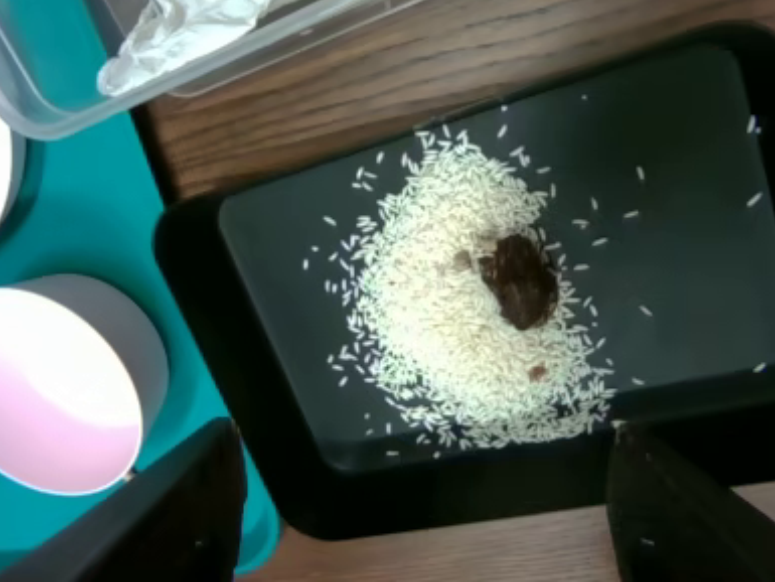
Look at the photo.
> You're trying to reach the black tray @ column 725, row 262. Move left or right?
Right, no doubt.
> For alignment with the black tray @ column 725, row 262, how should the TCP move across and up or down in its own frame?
You'd move 13.0 centimetres right and 6.4 centimetres down.
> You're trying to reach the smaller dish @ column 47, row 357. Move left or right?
Left, no doubt.
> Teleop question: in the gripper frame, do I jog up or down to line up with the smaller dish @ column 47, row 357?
Move down.
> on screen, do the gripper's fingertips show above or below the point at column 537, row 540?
The gripper's fingertips appear above the point at column 537, row 540 in the picture.
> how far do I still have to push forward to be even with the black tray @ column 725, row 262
Roughly 17.7 centimetres.
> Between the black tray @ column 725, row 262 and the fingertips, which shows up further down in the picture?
In the picture, the fingertips appear further down.
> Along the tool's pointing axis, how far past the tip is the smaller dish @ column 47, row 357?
Around 21.1 centimetres forward.
